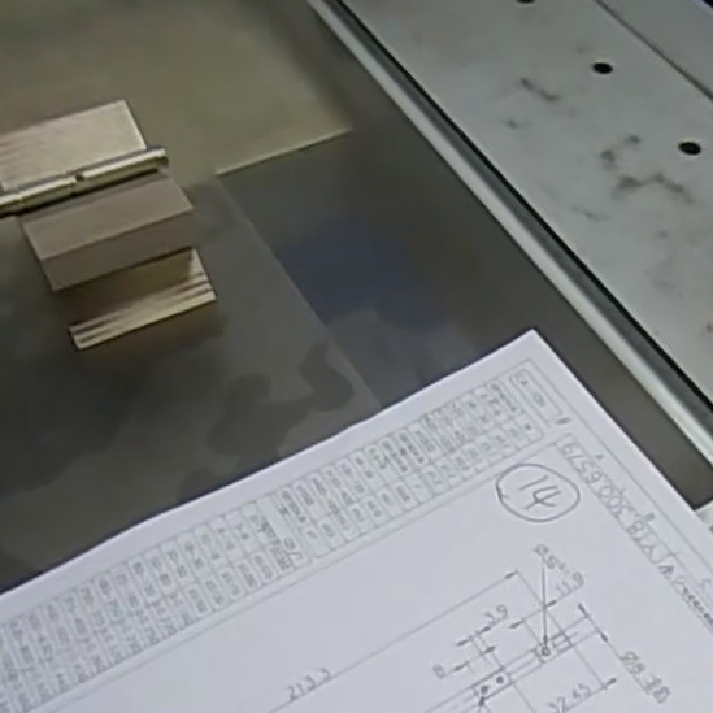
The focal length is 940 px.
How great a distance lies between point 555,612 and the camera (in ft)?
0.675

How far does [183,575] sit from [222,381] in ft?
0.191

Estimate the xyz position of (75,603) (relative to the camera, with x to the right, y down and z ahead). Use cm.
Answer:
(-6.3, 5.6, 21.3)

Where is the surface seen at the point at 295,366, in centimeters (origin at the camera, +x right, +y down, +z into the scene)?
(-1.6, 0.4, 25.7)

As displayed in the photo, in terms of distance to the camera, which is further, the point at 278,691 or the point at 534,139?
the point at 534,139

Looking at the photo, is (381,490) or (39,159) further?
(39,159)

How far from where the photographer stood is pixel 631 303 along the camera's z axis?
0.268m

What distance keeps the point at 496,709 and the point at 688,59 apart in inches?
9.84

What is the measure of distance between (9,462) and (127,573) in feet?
0.153

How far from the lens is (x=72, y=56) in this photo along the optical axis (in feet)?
1.149

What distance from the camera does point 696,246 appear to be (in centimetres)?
28.1

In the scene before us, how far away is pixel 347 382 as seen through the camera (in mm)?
252

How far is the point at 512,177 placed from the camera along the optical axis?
30.2cm

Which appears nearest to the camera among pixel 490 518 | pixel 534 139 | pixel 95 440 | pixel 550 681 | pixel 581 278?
pixel 550 681

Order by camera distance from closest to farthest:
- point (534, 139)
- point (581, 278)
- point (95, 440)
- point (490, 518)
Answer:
point (490, 518), point (95, 440), point (581, 278), point (534, 139)

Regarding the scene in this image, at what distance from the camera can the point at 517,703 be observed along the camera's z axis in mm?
192

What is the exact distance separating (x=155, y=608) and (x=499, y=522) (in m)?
0.082

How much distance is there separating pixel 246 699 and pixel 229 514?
4.7 cm

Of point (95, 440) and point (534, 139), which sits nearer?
point (95, 440)

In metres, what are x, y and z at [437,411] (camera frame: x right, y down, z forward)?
(0.021, 0.015, 0.243)

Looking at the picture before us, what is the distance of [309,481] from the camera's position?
232mm

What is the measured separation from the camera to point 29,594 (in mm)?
216

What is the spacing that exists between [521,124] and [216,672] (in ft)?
0.675
